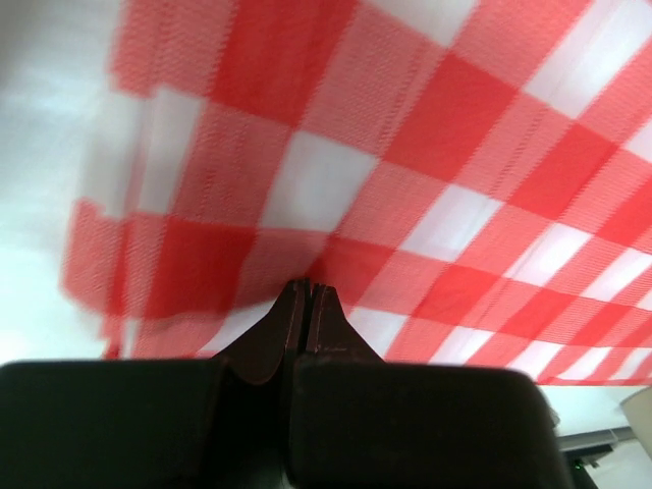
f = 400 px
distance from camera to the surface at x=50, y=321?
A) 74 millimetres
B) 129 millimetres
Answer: B
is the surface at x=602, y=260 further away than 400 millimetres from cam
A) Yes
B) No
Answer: B
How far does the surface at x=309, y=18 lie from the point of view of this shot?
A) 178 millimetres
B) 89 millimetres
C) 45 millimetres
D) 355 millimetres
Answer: B
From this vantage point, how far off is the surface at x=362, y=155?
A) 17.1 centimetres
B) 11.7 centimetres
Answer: B
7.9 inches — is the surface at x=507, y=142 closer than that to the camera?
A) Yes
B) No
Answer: A
